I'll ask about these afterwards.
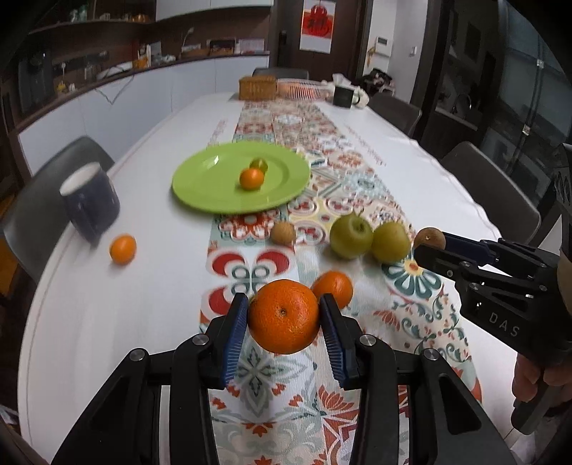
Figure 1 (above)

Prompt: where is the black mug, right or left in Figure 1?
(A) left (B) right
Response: A

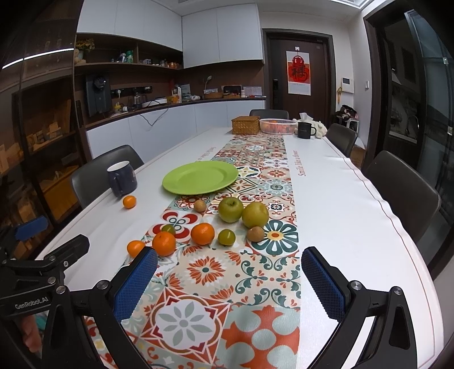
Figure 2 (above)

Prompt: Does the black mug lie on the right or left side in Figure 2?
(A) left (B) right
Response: A

